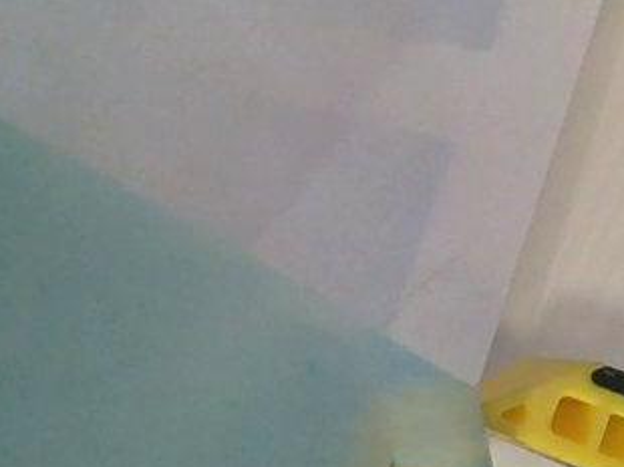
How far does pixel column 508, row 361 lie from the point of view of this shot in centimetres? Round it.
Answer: 78 centimetres
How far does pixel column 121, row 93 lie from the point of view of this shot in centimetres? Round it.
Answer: 22 centimetres
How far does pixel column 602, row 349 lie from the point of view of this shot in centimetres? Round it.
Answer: 75 centimetres
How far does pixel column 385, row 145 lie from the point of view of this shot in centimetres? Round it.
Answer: 39 centimetres
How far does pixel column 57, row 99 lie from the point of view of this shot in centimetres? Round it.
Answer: 20 centimetres
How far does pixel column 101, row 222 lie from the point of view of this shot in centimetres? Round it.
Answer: 23 centimetres
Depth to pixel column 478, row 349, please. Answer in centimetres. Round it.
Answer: 68 centimetres
